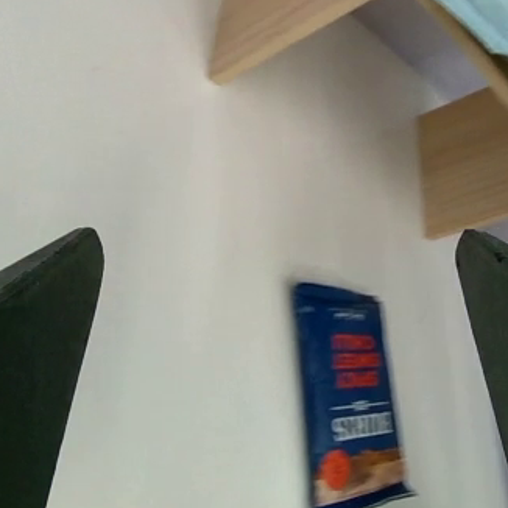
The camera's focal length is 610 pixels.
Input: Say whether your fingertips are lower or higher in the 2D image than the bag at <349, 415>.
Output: The fingertips are higher in the 2D image.
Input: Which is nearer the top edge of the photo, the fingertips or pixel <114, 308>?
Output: The fingertips are closer to the top edge than pixel <114, 308>.
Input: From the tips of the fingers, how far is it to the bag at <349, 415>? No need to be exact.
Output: Something like 43 centimeters.
